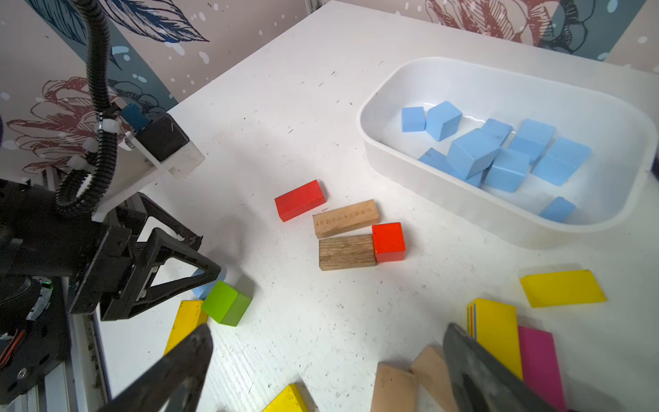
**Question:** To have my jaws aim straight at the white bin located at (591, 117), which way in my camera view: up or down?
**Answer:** Up.

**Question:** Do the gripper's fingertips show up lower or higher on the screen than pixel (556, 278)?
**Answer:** Lower.

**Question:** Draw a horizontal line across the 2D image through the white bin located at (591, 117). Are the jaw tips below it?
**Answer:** Yes.

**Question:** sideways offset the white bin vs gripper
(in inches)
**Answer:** 10.4 inches right.

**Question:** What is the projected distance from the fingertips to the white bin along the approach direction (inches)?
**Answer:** About 7.2 inches.

